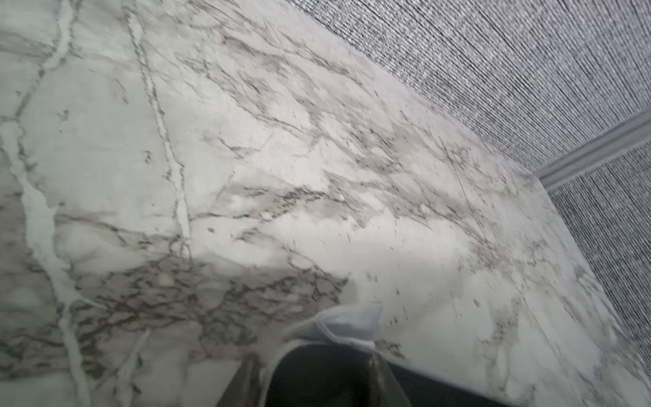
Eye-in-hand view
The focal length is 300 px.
Query: Is the spot at (x=409, y=169) further back in the scene than the spot at (x=376, y=242)?
A. No
B. Yes
Result: B
Query: Is the spot at (x=341, y=203) further back in the scene than the spot at (x=173, y=76)?
A. No
B. Yes
Result: B
Query: Is the spot at (x=632, y=383) further back in the scene than the spot at (x=163, y=383)?
A. Yes
B. No
Result: A
Query: From this vantage point, how far off is the spot at (x=60, y=263)?
A. 9.5 centimetres
B. 18.5 centimetres
C. 36.1 centimetres
Result: A
Query: What distance separates the spot at (x=60, y=263) from the spot at (x=632, y=383)?
A. 31.8 centimetres
B. 61.5 centimetres
C. 118.8 centimetres
D. 229.6 centimetres
Result: B
